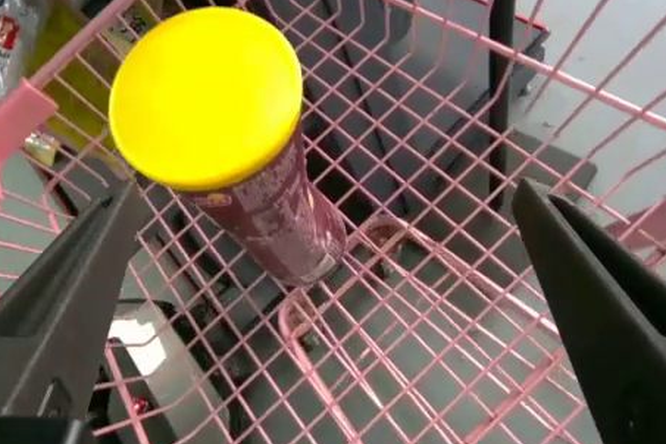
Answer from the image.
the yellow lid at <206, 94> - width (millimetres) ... 69
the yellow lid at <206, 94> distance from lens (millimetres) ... 167
